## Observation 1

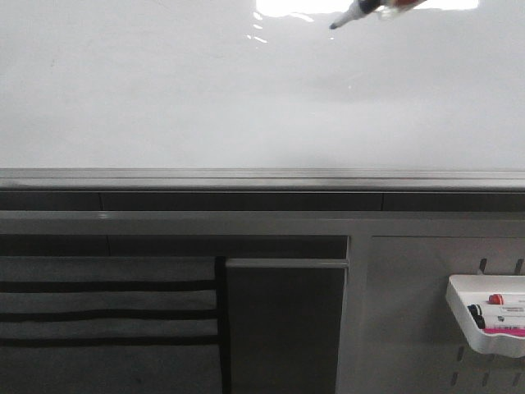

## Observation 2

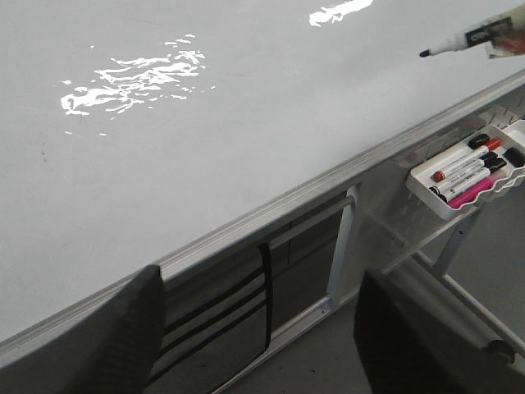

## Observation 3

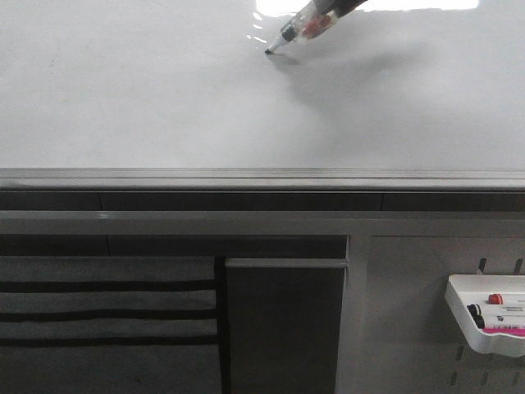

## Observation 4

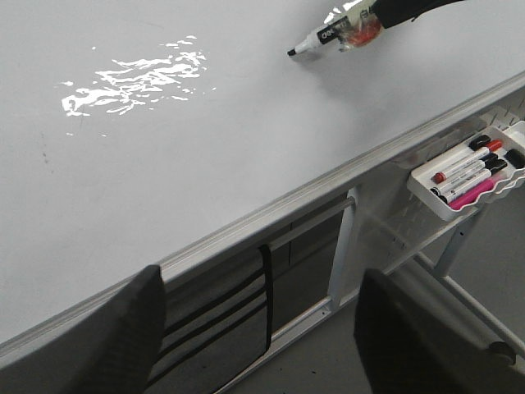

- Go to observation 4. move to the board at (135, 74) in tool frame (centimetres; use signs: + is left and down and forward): [+8.9, -4.1, +20.9]
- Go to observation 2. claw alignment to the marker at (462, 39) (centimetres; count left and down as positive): [-13.9, -6.5]
